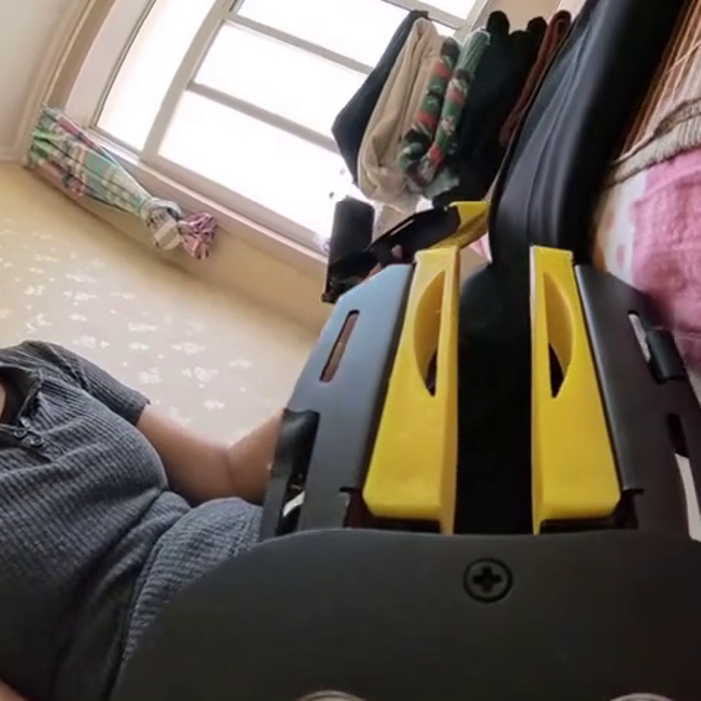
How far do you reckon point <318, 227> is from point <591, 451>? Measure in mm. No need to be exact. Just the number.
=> 2210
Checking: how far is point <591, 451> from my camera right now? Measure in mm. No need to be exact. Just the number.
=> 62
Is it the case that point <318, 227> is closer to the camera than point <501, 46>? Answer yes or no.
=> No
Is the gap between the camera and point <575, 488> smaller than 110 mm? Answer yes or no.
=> Yes
